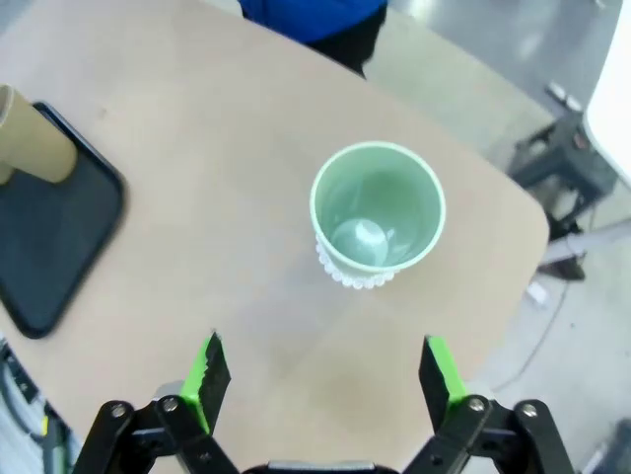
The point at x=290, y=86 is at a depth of 420 millimetres.
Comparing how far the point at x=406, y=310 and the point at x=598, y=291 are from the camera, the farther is the point at x=598, y=291.
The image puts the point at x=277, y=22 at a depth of 583 millimetres.
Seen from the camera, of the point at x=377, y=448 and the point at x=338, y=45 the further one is the point at x=338, y=45.
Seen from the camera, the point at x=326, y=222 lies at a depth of 307 millimetres.
